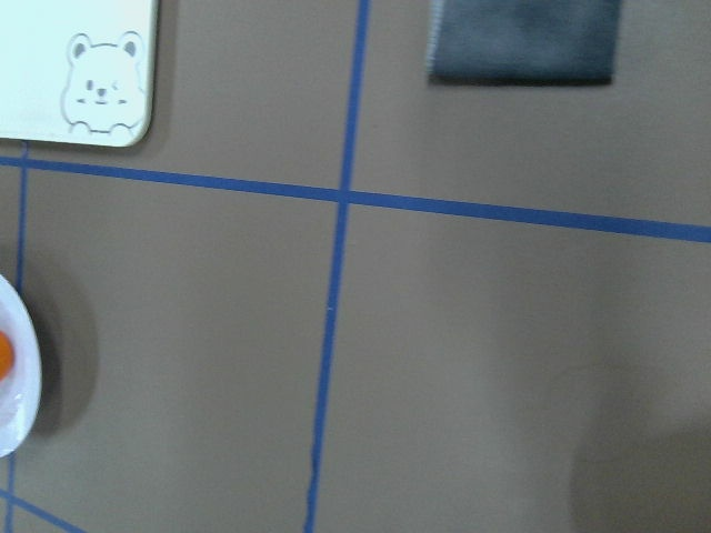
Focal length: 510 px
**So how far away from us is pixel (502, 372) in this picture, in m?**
0.372

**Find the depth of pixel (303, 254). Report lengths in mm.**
433

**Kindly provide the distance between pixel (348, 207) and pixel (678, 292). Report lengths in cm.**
23.8

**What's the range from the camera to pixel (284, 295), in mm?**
442

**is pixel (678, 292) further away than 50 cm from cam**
no

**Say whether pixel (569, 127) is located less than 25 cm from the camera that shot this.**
no

